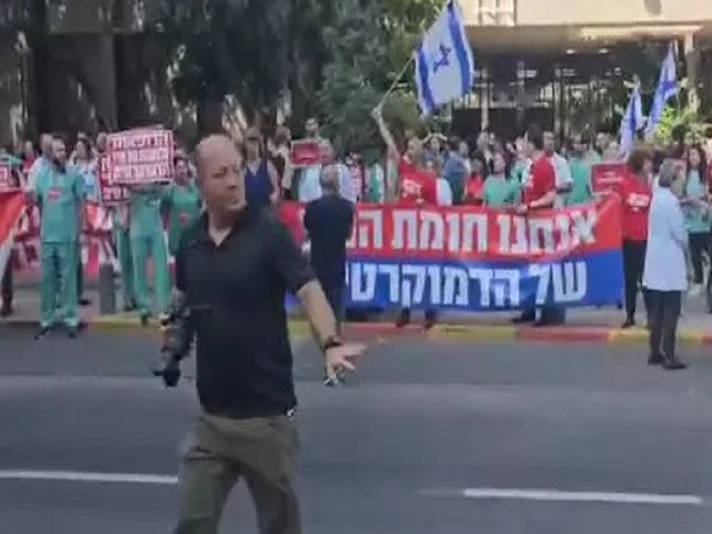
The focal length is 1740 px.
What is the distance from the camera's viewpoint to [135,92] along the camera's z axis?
28.7m

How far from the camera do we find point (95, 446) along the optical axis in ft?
33.0

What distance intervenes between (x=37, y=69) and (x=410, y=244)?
14.5 m

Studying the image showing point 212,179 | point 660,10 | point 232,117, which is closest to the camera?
point 212,179

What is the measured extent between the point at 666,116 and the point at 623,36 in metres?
4.31

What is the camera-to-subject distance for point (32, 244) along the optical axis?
15839 millimetres

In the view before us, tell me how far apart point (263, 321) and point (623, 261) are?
9364 millimetres

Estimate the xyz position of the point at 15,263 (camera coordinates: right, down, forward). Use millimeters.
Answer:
(-3110, -29, 15905)

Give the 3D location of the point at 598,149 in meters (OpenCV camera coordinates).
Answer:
(2.80, -1.36, 20.05)

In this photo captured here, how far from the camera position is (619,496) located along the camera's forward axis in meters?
8.68

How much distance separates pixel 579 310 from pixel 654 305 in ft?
7.96

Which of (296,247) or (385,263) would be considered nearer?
(296,247)

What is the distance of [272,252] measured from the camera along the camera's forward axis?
5.68m

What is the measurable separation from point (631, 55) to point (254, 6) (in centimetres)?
1016

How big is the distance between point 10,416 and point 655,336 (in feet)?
15.9

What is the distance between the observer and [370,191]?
1698 centimetres

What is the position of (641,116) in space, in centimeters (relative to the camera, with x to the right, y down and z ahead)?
(399, -211, 2420)

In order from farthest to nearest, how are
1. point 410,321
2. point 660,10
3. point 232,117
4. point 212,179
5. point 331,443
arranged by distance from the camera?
1. point 660,10
2. point 232,117
3. point 410,321
4. point 331,443
5. point 212,179

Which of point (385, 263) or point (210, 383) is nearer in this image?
point (210, 383)

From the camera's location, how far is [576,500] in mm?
8609

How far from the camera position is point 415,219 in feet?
49.4

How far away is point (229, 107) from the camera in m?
27.1

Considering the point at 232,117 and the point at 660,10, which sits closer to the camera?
the point at 232,117
